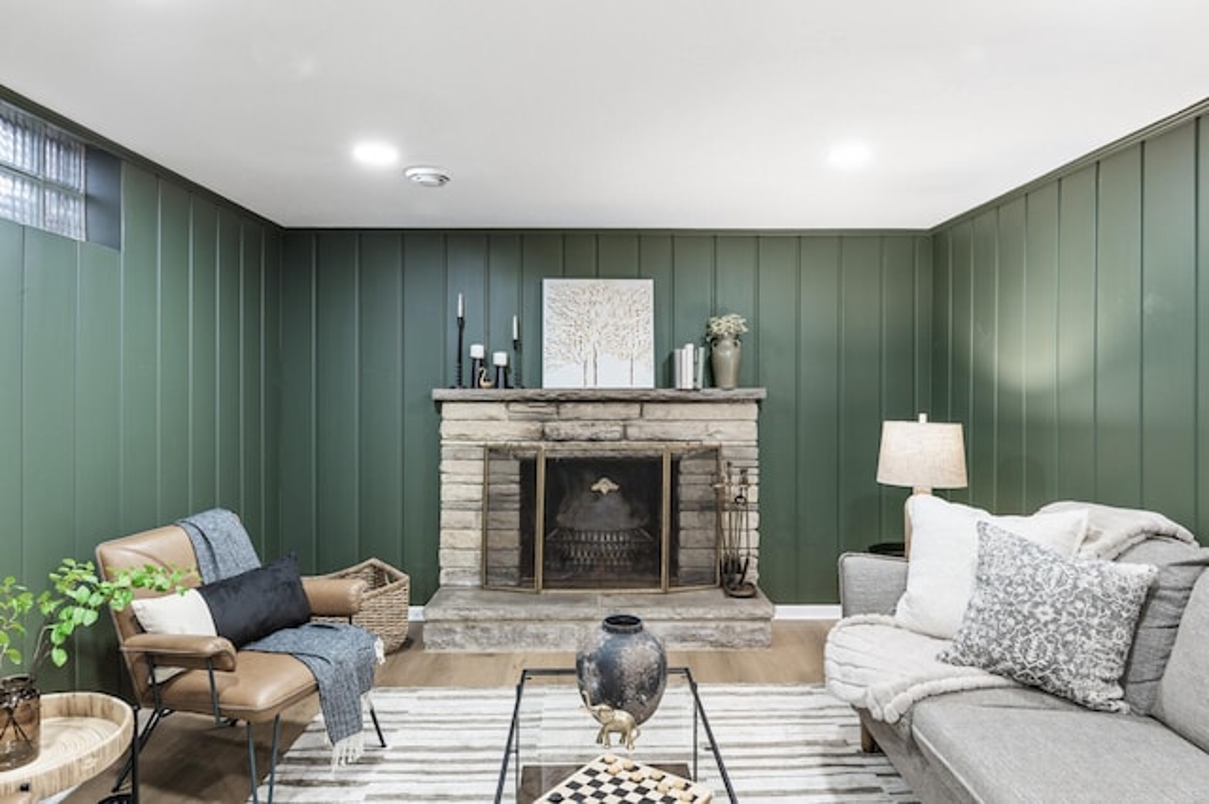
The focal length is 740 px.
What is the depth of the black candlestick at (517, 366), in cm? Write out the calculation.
Opposite edges: (516, 338), (519, 388)
Physical size ≈ 30.8 cm
Size in the image = √((519 - 516)² + (388 - 338)²) = 50 px
Depth = focal length × physical size / size in the image = 740 × 30.8 / 50 = 455.8 cm
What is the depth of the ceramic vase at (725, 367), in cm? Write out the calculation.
Opposite edges: (726, 338), (724, 390)
Physical size ≈ 31.1 cm
Size in the image = √((726 - 724)² + (390 - 338)²) = 52 px
Depth = focal length × physical size / size in the image = 740 × 31.1 / 52 = 442.6 cm
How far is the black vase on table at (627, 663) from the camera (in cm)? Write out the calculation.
Opposite edges: (637, 616), (637, 725)
Physical size ≈ 29.2 cm
Size in the image = 725 - 616 = 109 px
Depth = focal length × physical size / size in the image = 740 × 29.2 / 109 = 198.2 cm
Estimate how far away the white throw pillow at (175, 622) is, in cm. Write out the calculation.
Opposite edges: (147, 597), (174, 677)
Physical size ≈ 28.1 cm
Size in the image = √((174 - 147)² + (677 - 597)²) = 84 px
Depth = focal length × physical size / size in the image = 740 × 28.1 / 84 = 247.5 cm
